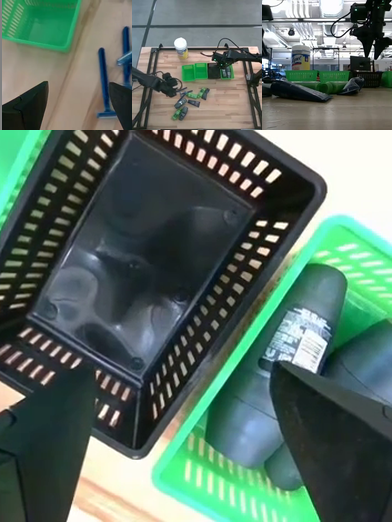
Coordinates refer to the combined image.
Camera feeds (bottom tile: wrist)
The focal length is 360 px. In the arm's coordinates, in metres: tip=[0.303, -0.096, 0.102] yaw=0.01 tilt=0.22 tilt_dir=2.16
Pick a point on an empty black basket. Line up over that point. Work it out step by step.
Empty black basket: pixel (136, 278)
Where the gripper would land: (194, 326)
Gap right in the image ≈ -0.036 m
Gap up in the image ≈ 0.024 m
Image right, in the arm's axes = (cos(yaw), sin(yaw)) = (cos(0.01), sin(0.01)) = (1.000, 0.010)
Image up, in the arm's axes = (-sin(yaw), cos(yaw)) = (-0.010, 1.000)
Move = gap right * image right + gap up * image up = -0.036 * (1.000, 0.010) + 0.024 * (-0.010, 1.000) = (-0.036, 0.024) m
Goal = tip + move = (0.303, -0.096) + (-0.036, 0.024) = (0.267, -0.072) m
Length of the move = sqrt((-0.036)^2 + 0.024^2) = 0.043 m
Lined up before moving (within 0.02 m)? 0.043 >= 0.02, so no
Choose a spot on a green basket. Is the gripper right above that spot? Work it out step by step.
Green basket: pixel (349, 289)
Where the gripper would land: (194, 326)
Gap right in the image ≈ 0.086 m
Gap up in the image ≈ 0.019 m
Image right, in the arm's axes = (cos(yaw), sin(yaw)) = (cos(0.01), sin(0.01)) = (1.000, 0.010)
Image up, in the arm's axes = (-sin(yaw), cos(yaw)) = (-0.010, 1.000)
Move = gap right * image right + gap up * image up = 0.086 * (1.000, 0.010) + 0.019 * (-0.010, 1.000) = (0.086, 0.020) m
Goal = tip + move = (0.303, -0.096) + (0.086, 0.020) = (0.389, -0.076) m
Length of the move = sqrt(0.086^2 + 0.020^2) = 0.088 m
Lined up (within 0.02 m)? 0.088 >= 0.02, so no
